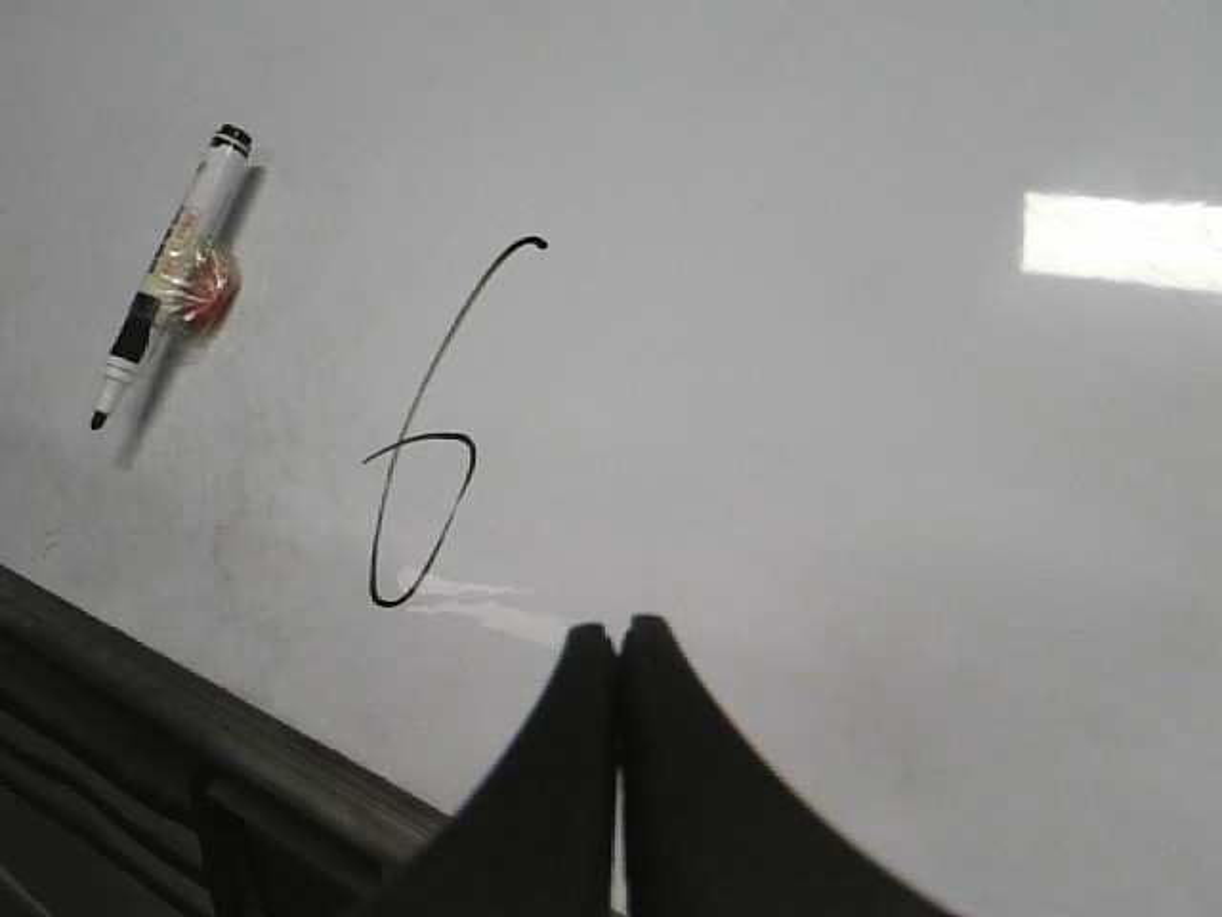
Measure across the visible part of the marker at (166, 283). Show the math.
Real size ≈ 14.4 cm
Opposite edges: (96, 428), (242, 130)
Size in pixels = √((242 − 96)² + (428 − 130)²) = 332 px
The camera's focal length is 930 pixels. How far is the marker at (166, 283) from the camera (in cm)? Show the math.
Distance from the camera = focal length × real size ÷ size in pixels = 930 × 14.4 ÷ 332 = 40.3 cm
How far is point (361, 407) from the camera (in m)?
0.35
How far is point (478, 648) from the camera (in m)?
0.30
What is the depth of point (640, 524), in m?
0.28
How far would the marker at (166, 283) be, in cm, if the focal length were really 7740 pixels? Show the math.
Distance from the camera = focal length × real size ÷ size in pixels = 7740 × 14.4 ÷ 332 = 335.7 cm
